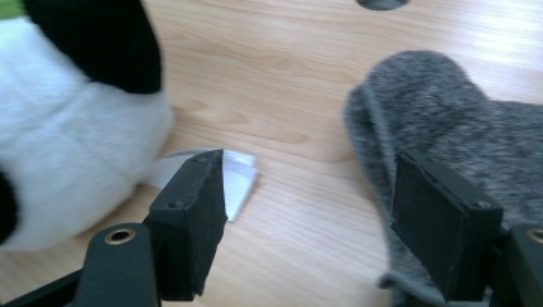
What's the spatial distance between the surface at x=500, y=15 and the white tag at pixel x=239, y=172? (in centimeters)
22.6 cm
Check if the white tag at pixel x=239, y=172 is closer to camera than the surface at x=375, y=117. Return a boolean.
false
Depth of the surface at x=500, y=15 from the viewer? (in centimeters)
23.7 cm
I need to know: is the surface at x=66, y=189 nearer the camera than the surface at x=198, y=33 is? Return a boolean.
true
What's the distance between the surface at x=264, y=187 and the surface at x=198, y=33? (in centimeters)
17.2 cm
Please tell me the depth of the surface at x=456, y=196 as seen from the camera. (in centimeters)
7.1 cm
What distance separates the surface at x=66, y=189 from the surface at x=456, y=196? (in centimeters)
17.1 cm
